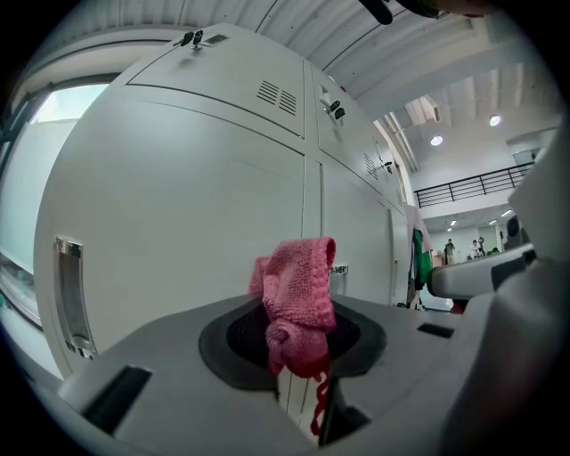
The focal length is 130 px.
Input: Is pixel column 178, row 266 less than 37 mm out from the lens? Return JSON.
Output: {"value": false}
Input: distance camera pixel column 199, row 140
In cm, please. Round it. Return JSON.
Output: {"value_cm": 10}
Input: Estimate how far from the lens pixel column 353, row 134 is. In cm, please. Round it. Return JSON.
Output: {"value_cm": 29}
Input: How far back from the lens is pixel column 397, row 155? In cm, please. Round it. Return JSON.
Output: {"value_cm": 378}
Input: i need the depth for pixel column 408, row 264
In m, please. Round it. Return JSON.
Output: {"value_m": 0.45}
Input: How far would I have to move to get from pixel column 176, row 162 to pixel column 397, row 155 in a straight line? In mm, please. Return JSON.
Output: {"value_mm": 6174}
